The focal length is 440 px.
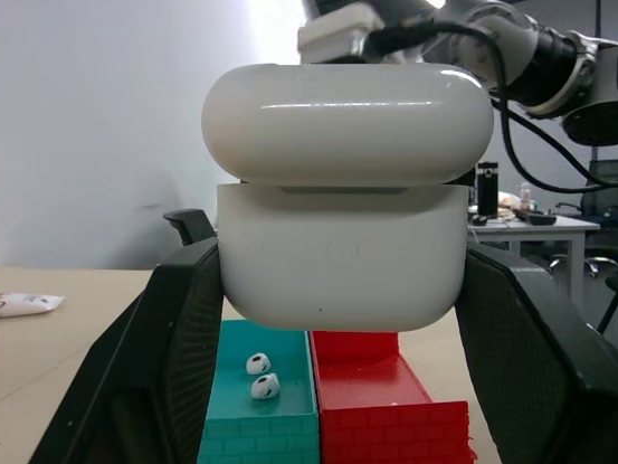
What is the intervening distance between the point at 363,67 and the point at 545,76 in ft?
0.98

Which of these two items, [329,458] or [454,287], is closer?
[454,287]

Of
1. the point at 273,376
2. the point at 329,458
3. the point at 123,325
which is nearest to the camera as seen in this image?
the point at 123,325

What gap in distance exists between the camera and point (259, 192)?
8.5cm

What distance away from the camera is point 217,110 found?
2.98 inches

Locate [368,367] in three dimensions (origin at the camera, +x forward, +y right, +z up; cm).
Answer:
(34.7, 4.6, -10.7)

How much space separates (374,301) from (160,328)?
40 mm

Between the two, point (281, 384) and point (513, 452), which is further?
point (281, 384)

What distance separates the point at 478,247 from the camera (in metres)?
0.09

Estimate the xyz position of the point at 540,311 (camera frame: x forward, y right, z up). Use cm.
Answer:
(6.5, 3.4, -1.2)

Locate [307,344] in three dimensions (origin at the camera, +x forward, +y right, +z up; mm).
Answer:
(315, -1, -81)

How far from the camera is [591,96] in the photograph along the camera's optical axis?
1.041 feet

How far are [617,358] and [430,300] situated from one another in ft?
0.10

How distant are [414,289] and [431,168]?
0.02 metres

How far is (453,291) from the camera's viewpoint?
8.6cm

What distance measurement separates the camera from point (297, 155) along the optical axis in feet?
0.24

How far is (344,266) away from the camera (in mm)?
85

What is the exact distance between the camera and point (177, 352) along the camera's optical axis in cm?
6.5

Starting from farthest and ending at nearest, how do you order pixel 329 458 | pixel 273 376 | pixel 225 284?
pixel 273 376 → pixel 329 458 → pixel 225 284

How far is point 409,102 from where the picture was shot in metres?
0.07

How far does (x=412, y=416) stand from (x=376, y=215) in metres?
0.16

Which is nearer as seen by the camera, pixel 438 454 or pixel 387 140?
pixel 387 140
